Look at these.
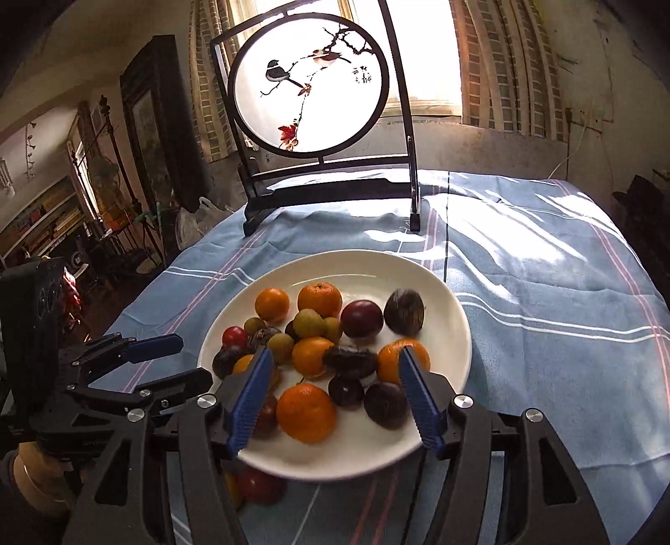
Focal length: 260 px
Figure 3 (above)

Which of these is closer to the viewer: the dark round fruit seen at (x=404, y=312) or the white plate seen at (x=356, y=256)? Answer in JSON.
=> {"estimate": "dark round fruit"}
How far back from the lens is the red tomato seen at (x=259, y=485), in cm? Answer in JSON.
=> {"estimate_cm": 13.3}
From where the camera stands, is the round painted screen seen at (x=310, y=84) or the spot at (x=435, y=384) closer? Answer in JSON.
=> {"estimate": "spot at (x=435, y=384)"}
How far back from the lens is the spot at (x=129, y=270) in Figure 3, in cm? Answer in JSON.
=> {"estimate_cm": 221.7}
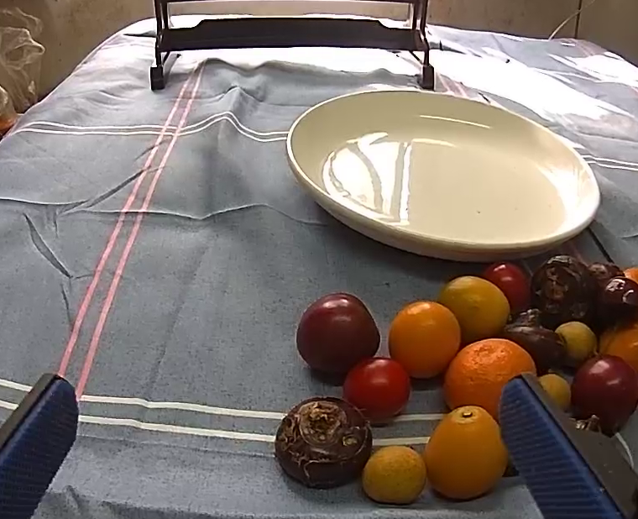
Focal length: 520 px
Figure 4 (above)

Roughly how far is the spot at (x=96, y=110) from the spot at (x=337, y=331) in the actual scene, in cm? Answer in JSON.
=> {"estimate_cm": 40.5}
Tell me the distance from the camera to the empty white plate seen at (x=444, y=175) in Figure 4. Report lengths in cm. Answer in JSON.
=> {"estimate_cm": 42.4}
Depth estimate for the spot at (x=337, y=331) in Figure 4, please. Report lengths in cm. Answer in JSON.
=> {"estimate_cm": 24.7}
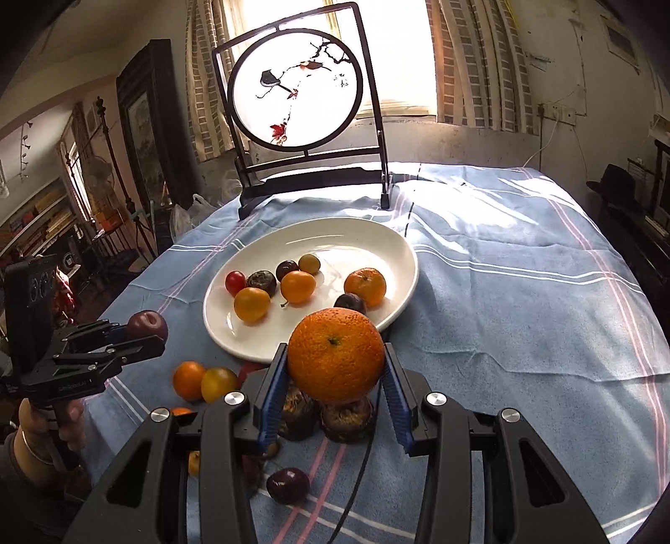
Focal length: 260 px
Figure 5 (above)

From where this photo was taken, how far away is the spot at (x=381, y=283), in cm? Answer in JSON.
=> {"estimate_cm": 25.6}
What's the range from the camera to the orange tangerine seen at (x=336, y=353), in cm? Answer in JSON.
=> {"estimate_cm": 10.8}
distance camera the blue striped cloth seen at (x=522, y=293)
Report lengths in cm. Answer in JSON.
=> {"estimate_cm": 24.3}
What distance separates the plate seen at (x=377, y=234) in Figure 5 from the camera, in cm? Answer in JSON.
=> {"estimate_cm": 34.2}
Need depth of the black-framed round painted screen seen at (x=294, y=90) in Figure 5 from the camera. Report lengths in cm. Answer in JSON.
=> {"estimate_cm": 42.8}
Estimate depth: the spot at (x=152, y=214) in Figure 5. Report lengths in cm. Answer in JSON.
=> {"estimate_cm": 148.9}
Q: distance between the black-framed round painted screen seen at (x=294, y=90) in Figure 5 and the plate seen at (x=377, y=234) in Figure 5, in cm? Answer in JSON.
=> {"estimate_cm": 38.6}
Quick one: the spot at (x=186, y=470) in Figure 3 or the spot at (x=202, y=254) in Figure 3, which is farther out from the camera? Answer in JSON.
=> {"estimate": "spot at (x=202, y=254) in Figure 3"}
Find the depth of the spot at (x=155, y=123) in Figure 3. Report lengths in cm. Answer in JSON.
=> {"estimate_cm": 105.4}
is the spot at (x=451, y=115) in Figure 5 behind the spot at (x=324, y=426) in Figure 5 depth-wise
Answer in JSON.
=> {"estimate": true}
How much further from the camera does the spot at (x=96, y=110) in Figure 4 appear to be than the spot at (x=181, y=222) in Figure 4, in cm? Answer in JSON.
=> {"estimate_cm": 13.9}
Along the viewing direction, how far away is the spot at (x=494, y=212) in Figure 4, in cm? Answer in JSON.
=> {"estimate_cm": 38.4}
